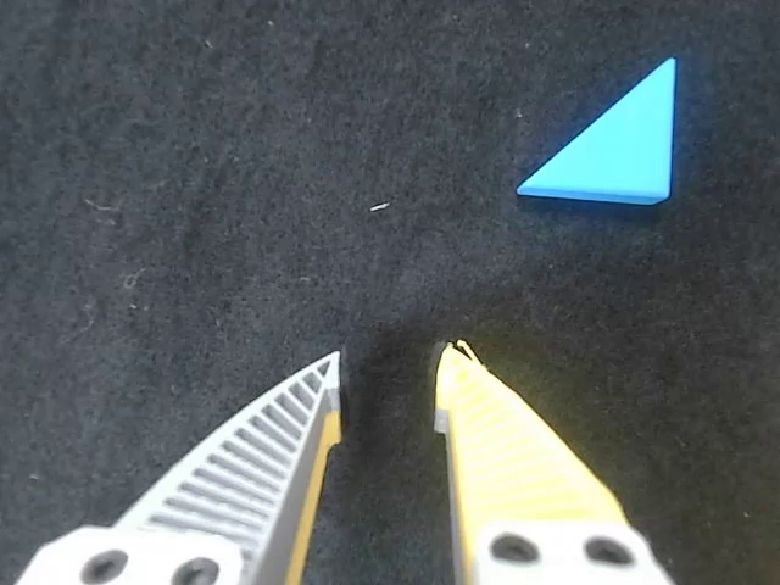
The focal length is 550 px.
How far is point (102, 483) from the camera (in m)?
0.133
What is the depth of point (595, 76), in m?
0.135
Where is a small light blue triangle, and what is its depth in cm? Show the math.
Position in the image: (616, 146)
Opposite edges: (593, 122), (661, 201)
Apparent span = sqrt((661 - 593)^2 + (201 - 122)^2) = 104 px
Real span: about 2.4 cm
Depth = focal length * real span / apparent span = 550 * 2.4 / 104 = 12.7 cm
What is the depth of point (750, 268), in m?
0.137
